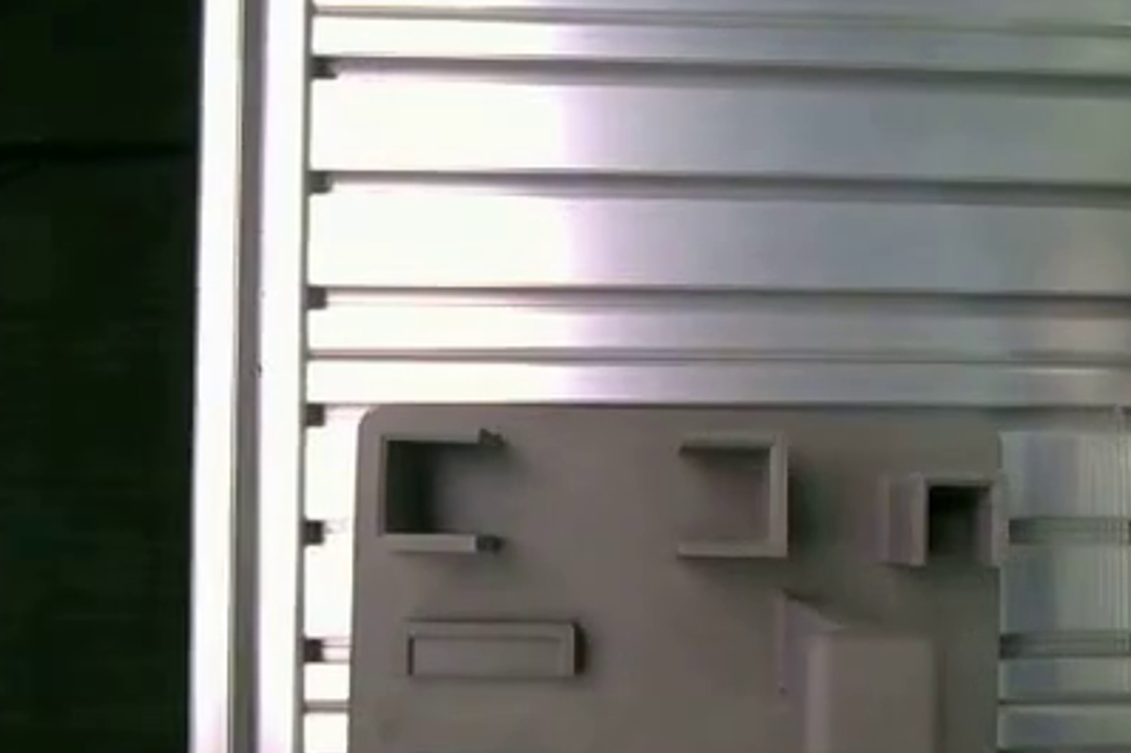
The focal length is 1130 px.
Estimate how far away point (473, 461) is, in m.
0.380
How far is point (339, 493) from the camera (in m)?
0.382
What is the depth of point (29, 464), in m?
1.185
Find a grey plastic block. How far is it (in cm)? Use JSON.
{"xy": [478, 652], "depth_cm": 36.6}
